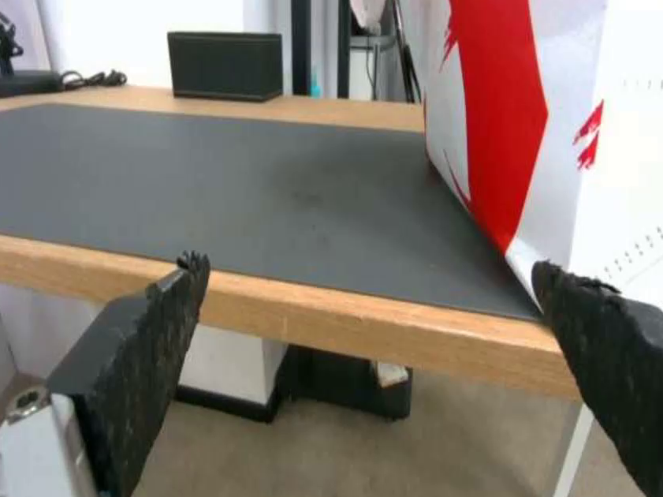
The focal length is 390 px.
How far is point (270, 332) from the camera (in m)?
0.23
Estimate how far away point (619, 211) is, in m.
0.18
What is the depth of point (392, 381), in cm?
129.9
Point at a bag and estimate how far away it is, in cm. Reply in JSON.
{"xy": [568, 96], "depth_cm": 17.1}
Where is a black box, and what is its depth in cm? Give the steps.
Position in the image: (214, 65)
Edge pixels: (171, 65), (281, 68)
Apparent span = sqrt((281 - 171)**2 + (68 - 65)**2) = 110 px
Actual span ~ 22.2 cm
Depth = focal length * actual span / apparent span = 390 * 22.2 / 110 = 78.7 cm
